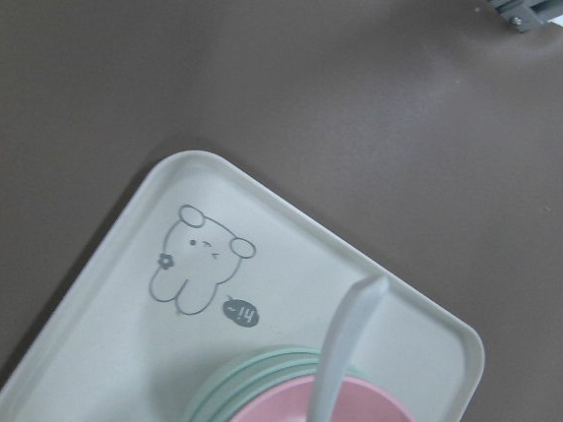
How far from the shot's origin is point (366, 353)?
1.143 ft

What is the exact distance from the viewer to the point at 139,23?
0.291m

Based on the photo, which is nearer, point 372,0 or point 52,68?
point 52,68

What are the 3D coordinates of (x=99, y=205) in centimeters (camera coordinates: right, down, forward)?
(-11.4, -0.4, 28.6)

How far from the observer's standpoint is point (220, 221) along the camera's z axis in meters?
0.310

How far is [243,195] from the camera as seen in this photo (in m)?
0.315

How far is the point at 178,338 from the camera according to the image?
303 millimetres

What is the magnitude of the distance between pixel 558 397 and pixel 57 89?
1.581ft

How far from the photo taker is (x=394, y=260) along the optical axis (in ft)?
1.171

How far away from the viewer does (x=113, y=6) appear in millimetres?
286

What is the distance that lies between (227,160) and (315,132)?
6.9 centimetres

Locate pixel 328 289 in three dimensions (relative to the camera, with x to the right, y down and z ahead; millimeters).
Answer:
(34, 58, 337)

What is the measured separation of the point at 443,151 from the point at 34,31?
301mm

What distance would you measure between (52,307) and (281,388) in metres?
0.149

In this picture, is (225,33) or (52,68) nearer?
(52,68)

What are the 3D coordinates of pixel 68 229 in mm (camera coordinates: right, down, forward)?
(-131, 11, 280)

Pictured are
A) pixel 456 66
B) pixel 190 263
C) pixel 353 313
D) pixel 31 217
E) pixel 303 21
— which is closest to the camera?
pixel 353 313

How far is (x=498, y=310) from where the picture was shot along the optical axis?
0.393 m

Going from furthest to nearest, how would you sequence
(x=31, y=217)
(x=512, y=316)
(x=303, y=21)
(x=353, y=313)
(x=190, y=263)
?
(x=512, y=316) → (x=303, y=21) → (x=190, y=263) → (x=31, y=217) → (x=353, y=313)

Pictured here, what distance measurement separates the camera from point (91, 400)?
0.286 m

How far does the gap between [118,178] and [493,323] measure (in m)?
0.324

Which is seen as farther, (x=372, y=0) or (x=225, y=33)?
(x=372, y=0)

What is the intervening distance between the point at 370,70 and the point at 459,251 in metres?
0.163
